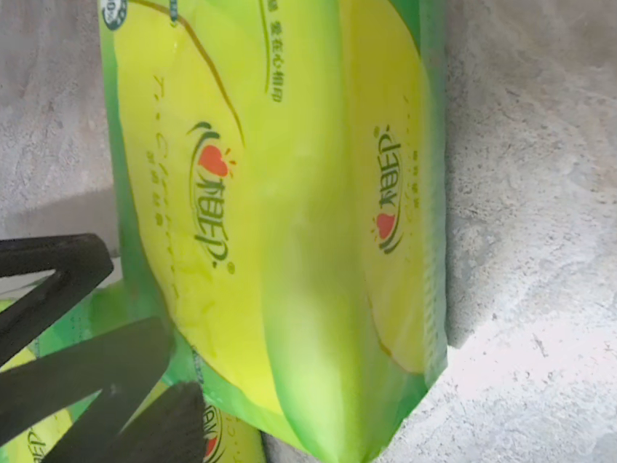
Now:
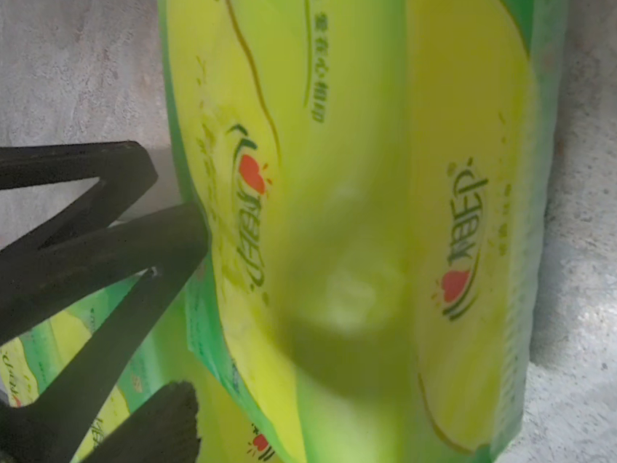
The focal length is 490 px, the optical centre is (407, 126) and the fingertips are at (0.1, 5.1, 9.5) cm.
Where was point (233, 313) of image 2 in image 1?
[188, 302]
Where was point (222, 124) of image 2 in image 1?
[181, 128]
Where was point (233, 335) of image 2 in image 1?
[190, 324]
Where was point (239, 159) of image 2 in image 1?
[201, 152]
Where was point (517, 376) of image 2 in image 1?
[437, 316]
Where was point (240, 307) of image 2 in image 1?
[200, 291]
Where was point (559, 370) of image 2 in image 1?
[461, 328]
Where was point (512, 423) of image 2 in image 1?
[438, 359]
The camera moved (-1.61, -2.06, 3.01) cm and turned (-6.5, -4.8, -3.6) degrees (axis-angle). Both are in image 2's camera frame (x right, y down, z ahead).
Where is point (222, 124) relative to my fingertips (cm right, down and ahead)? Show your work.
Same point in image 1: (181, 128)
Lens distortion: small
Without the rotation = (181, 128) rotated by (6.5, 4.8, 3.6) degrees = (230, 60)
Shift in y = 60 - 124 = -64 px
Pixels from centre = 60 - 126 = -66 px
Depth = (focal length * move down - pixels from centre * move ahead) / shift = (490 * (-2.06) - (-66) * 3.01) / (-64) = (-1009.4 - (-198.66)) / (-64) = -810.74 / (-64) = 12.7 cm
Right of the camera = (x - centre x) * depth / focal length = (222 - 407) * 12.7 / 490 = -4.8 cm
Down from the camera = (y - centre y) * depth / focal length = (124 - 126) * 12.7 / 490 = -0.1 cm
Offset = (right, down, depth) - fingertips = (-4.8, -0.1, 12.7) - (0.1, 5.1, 9.5) = (-4.9, -5.2, 3.2) cm
Is that point where the fingertips would close? no
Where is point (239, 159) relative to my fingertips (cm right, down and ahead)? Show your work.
Same point in image 1: (201, 152)
Lens distortion: small
Without the rotation = (201, 152) rotated by (6.5, 4.8, 3.6) degrees = (248, 85)
Shift in y = 85 - 159 = -74 px
Pixels from centre = 85 - 126 = -41 px
Depth = (focal length * move down - pixels from centre * move ahead) / shift = (490 * (-2.06) - (-41) * 3.01) / (-74) = (-1009.4 - (-123.41)) / (-74) = -885.99 / (-74) = 12.0 cm
Right of the camera = (x - centre x) * depth / focal length = (239 - 407) * 12.0 / 490 = -4.1 cm
Down from the camera = (y - centre y) * depth / focal length = (159 - 126) * 12.0 / 490 = 0.8 cm
Offset = (right, down, depth) - fingertips = (-4.1, 0.8, 12.0) - (0.1, 5.1, 9.5) = (-4.2, -4.3, 2.5) cm
Is that point where the fingertips would close? no
